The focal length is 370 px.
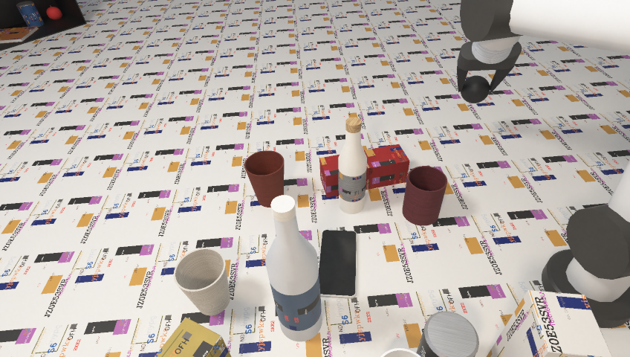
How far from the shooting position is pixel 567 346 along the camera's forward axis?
406 millimetres

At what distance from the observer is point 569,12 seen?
20.41 inches

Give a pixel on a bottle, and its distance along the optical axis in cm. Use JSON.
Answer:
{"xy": [352, 169], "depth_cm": 75.5}

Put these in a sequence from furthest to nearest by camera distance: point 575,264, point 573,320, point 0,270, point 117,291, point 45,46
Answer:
point 45,46 > point 0,270 > point 117,291 > point 575,264 > point 573,320

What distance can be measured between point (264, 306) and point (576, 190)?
0.76 meters

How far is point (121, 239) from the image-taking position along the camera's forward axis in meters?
0.82

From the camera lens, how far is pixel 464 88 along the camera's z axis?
90.0 cm

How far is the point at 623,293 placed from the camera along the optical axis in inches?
24.93

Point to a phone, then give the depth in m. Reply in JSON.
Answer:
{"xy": [338, 264], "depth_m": 0.737}

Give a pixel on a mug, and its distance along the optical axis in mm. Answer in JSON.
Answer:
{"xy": [421, 201], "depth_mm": 762}

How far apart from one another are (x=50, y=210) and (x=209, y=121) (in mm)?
479

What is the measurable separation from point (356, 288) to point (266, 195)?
290mm

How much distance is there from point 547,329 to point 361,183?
0.43 meters

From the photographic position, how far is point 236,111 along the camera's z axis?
1200mm

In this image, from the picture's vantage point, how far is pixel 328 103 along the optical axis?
1205 millimetres

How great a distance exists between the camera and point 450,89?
4.045ft

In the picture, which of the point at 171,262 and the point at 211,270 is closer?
the point at 211,270

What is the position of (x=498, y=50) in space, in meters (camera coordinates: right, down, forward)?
(0.351, -0.244, 0.710)

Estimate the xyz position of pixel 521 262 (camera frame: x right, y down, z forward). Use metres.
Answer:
(0.406, 0.164, 0.729)

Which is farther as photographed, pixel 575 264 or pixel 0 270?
pixel 0 270

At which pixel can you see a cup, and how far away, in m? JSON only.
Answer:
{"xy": [269, 182], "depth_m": 0.808}
